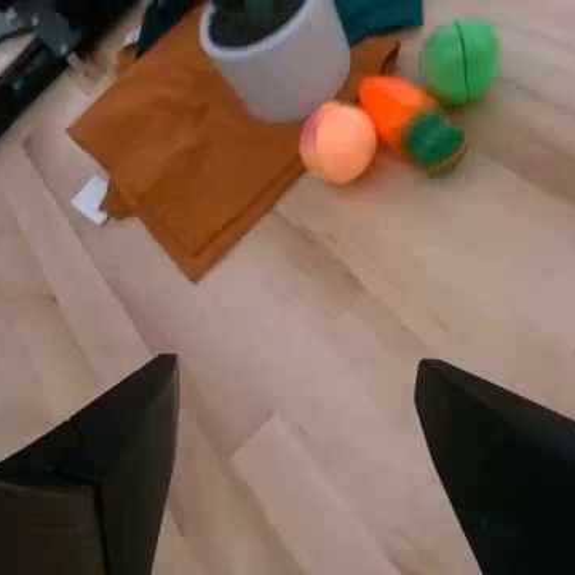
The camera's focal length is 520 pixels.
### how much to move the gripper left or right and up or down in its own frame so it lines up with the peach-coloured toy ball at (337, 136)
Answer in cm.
4.9 centimetres right, 3.3 centimetres up.

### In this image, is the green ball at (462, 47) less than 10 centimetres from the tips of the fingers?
No.

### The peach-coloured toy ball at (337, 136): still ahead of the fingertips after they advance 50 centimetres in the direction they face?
No.

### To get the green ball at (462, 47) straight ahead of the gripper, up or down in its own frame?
Up.

